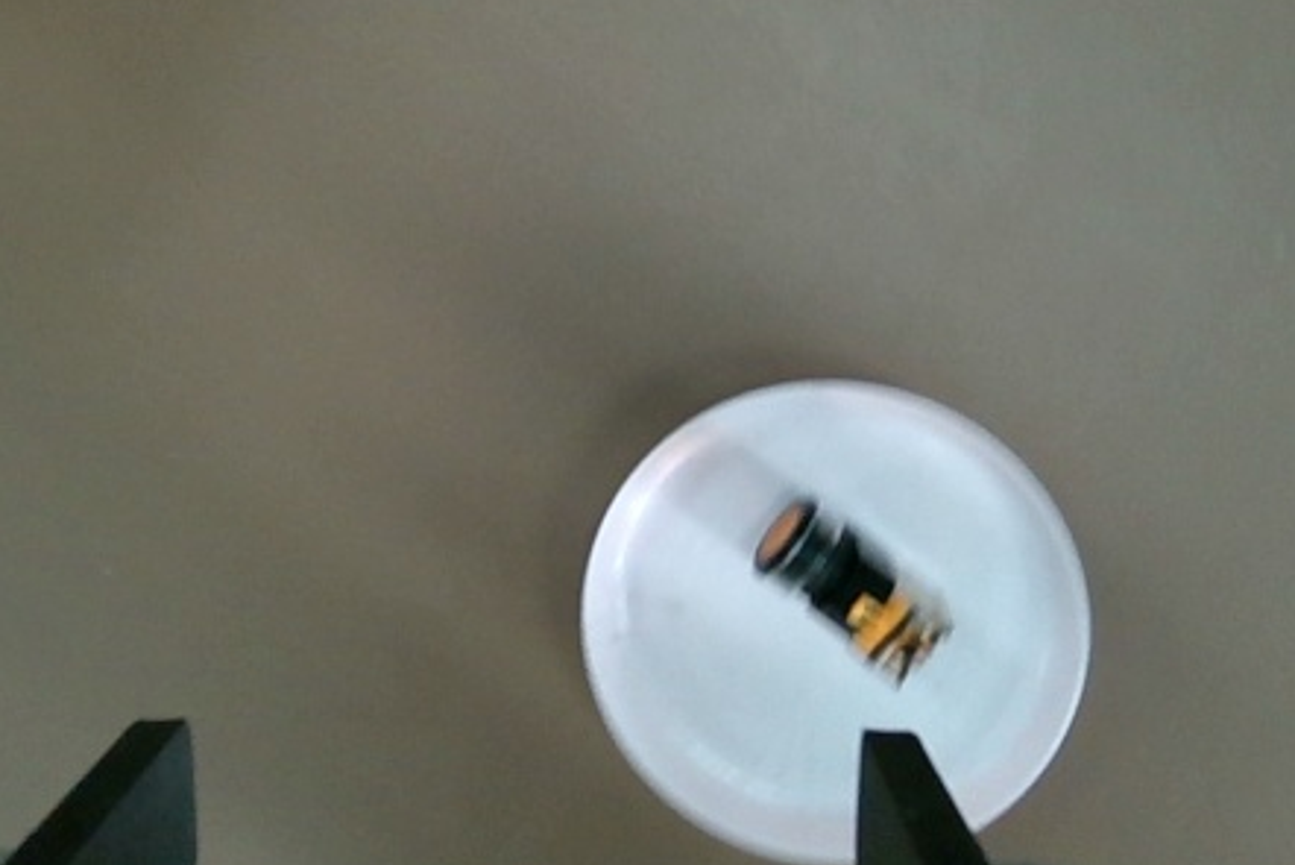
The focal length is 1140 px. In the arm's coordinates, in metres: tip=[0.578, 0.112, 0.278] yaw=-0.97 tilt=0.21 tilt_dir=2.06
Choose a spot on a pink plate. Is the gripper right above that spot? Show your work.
Pink plate: at (681, 693)
Where the gripper would land: (723, 437)
Offset right in the image ≈ -0.017 m
Offset up in the image ≈ -0.103 m
Image right, in the arm's axes = (cos(yaw), sin(yaw)) = (cos(-0.97), sin(-0.97)) = (0.565, -0.825)
Image up, in the arm's axes = (-sin(yaw), cos(yaw)) = (0.825, 0.565)
Move = offset right × image right + offset up × image up = -0.017 × (0.565, -0.825) + (-0.103) × (0.825, 0.565) = (-0.095, -0.044) m
Goal = tip + move = (0.578, 0.112) + (-0.095, -0.044) = (0.483, 0.068) m
Length of the move = √((-0.095)² + (-0.044)²) = 0.105 m
Lined up (within 0.02 m)? 0.105 ≥ 0.02, so no
